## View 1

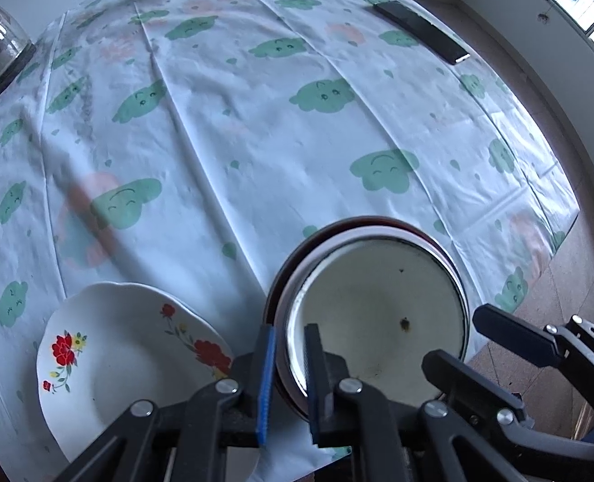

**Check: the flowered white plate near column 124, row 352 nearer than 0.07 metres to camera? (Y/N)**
N

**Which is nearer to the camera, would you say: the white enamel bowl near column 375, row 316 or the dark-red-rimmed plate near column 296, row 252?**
The dark-red-rimmed plate is nearer.

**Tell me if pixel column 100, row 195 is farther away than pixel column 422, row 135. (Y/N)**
N

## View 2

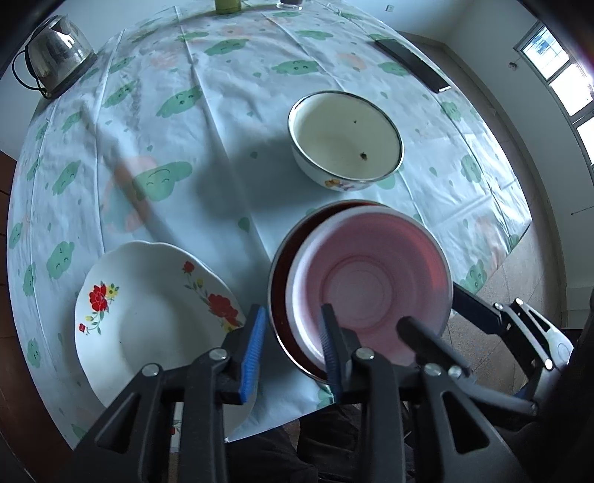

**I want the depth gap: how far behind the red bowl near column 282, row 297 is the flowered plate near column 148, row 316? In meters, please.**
Looks like 0.047 metres.

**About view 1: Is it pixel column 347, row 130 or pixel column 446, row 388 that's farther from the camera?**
The more distant is pixel column 347, row 130.

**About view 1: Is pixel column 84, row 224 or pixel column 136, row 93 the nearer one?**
Pretty sure it's pixel column 84, row 224.

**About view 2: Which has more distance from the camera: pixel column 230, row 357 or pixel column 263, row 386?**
Pixel column 263, row 386 is deeper.

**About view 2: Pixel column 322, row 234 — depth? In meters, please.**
0.132 metres or so.

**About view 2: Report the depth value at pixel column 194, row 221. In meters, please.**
Pixel column 194, row 221 sits about 0.194 metres away.

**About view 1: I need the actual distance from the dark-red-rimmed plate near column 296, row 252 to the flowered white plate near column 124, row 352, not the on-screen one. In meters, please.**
0.147 metres or so.

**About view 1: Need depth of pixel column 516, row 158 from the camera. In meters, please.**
Roughly 0.265 metres.

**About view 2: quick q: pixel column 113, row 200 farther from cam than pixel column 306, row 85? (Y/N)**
N

